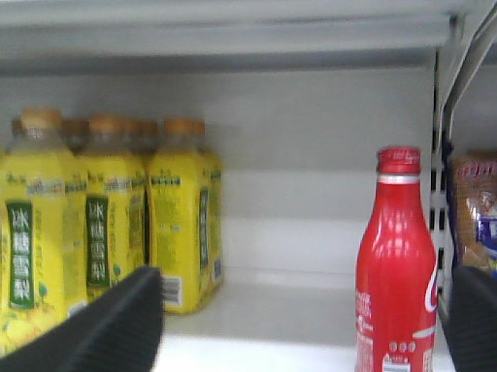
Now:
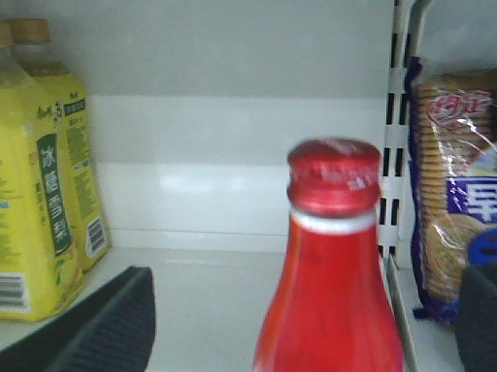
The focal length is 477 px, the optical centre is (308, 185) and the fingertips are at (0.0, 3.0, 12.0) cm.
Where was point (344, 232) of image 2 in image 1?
[403, 183]
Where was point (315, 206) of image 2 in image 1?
[389, 171]
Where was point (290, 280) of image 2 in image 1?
[377, 210]
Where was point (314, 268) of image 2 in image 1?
[389, 202]
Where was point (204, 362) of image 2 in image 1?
[303, 338]
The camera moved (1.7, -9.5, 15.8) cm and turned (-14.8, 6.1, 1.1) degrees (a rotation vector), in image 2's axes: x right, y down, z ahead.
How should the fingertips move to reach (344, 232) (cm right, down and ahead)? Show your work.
Same point in image 1: (403, 183)
Lens distortion: small
Corrected for the turn = (403, 183) rotated by (14.8, -6.1, -1.1) degrees = (352, 56)
Shift in y = 56 − 232 = -176 px
Pixels from centre = 56 − 185 = -129 px
Depth = (focal length × move down − pixels from centre × move ahead) ÷ shift = (477 × (-9.5) − (-129) × 15.8) ÷ (-176) = (-4531.5 − (-2038.2)) ÷ (-176) = -2493.3 ÷ (-176) = 14.2 cm
Right of the camera = (x − centre x) × depth ÷ focal length = (344 − 308) × 14.2 ÷ 477 = 1.1 cm
Down from the camera = (y − centre y) × depth ÷ focal length = (232 − 185) × 14.2 ÷ 477 = 1.4 cm
Offset = (right, down, depth) − fingertips = (1.1, 1.4, 14.2) − (0.0, 3.0, 12.0) = (1.1, -1.6, 2.2) cm
Is that point where the fingertips would close? no
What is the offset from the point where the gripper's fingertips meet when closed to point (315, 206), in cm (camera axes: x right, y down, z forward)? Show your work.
Same point in image 1: (389, 171)
Lens distortion: small
Corrected for the turn = (389, 171) rotated by (14.8, -6.1, -1.1) degrees = (338, 44)
Shift in y = 44 − 206 = -162 px
Pixels from centre = 44 − 185 = -141 px
Depth = (focal length × move down − pixels from centre × move ahead) ÷ shift = (477 × (-9.5) − (-141) × 15.8) ÷ (-162) = (-4531.5 − (-2227.8)) ÷ (-162) = -2303.7 ÷ (-162) = 14.2 cm
Right of the camera = (x − centre x) × depth ÷ focal length = (315 − 308) × 14.2 ÷ 477 = 0.2 cm
Down from the camera = (y − centre y) × depth ÷ focal length = (206 − 185) × 14.2 ÷ 477 = 0.6 cm
Offset = (right, down, depth) − fingertips = (0.2, 0.6, 14.2) − (0.0, 3.0, 12.0) = (0.2, -2.4, 2.2) cm
Is that point where the fingertips would close? no
